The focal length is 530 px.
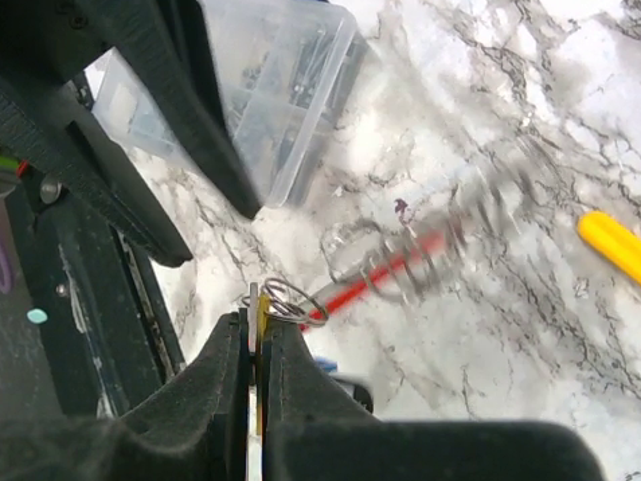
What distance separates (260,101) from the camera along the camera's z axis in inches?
15.38

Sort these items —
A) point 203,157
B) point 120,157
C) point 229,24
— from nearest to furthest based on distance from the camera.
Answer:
point 203,157, point 120,157, point 229,24

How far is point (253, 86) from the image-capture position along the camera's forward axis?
402 mm

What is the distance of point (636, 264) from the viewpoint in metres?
0.273

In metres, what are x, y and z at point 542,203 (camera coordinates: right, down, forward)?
(0.127, -0.021, 0.310)

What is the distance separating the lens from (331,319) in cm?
36.1

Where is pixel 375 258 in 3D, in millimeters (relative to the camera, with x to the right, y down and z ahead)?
(36, 12, 351)

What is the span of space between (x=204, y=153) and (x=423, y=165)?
0.224m

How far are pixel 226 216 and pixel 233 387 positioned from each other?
1.071 feet

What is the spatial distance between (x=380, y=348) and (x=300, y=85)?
0.616ft

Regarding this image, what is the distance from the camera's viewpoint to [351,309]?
0.355 meters

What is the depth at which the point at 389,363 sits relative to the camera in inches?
13.35

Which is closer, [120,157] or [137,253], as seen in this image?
[120,157]

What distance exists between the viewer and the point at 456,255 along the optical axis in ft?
1.076

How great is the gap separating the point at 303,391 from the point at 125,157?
117 mm

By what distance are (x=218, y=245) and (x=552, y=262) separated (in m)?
0.236

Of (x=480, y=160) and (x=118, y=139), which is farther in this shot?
(x=118, y=139)

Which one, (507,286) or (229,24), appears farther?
(229,24)

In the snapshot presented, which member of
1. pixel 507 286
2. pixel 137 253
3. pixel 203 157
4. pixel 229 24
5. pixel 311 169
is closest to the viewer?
pixel 203 157

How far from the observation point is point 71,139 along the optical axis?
0.139m

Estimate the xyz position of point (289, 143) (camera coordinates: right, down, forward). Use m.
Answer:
(-0.022, -0.067, 0.368)

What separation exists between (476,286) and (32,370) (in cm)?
42.4

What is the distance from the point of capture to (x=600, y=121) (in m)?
0.302
